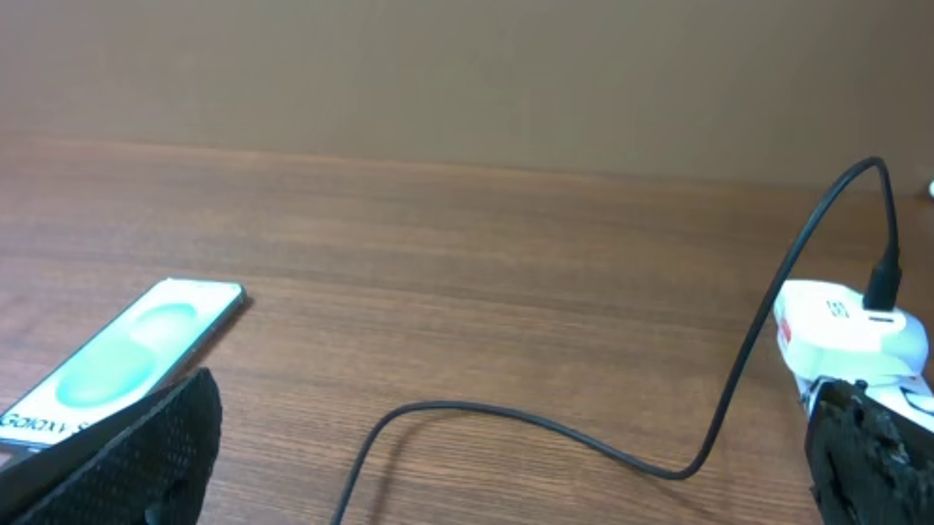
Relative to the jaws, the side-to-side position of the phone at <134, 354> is 9 inches left.
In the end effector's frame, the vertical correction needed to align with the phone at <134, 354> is 7 inches down.
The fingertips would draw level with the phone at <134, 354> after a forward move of 9 inches.
